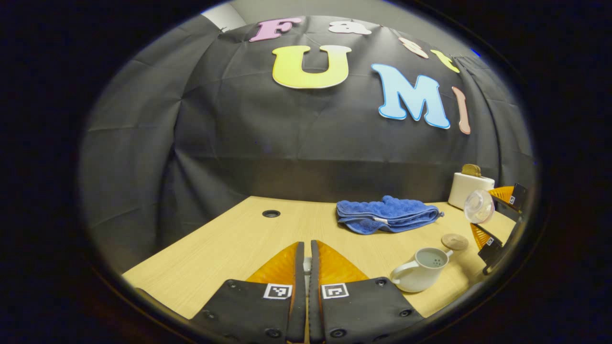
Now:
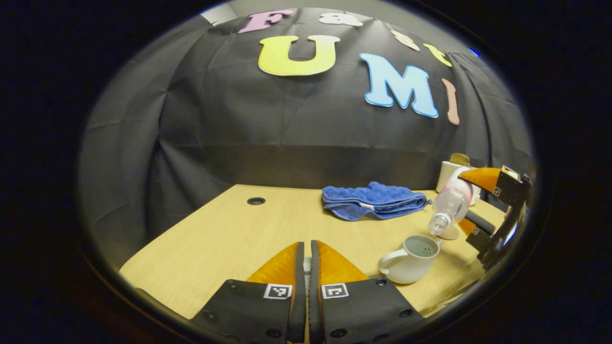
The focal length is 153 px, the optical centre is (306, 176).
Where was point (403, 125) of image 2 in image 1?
[416, 138]
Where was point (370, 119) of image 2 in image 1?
[384, 133]
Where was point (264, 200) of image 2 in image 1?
[279, 213]
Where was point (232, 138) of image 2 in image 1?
[248, 151]
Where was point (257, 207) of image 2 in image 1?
[272, 220]
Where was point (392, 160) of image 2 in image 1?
[406, 173]
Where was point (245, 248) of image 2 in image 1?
[261, 260]
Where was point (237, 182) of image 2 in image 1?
[253, 194]
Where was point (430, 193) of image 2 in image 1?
[442, 205]
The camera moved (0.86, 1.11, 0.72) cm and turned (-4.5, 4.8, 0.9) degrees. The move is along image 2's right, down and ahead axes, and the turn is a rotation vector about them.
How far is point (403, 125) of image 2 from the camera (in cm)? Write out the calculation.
Same point in image 1: (416, 138)
Lens distortion: too large to triangulate
Depth ~ 48.2 cm
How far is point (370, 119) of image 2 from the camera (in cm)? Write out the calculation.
Same point in image 1: (384, 133)
Lens distortion: too large to triangulate
Depth ~ 48.8 cm
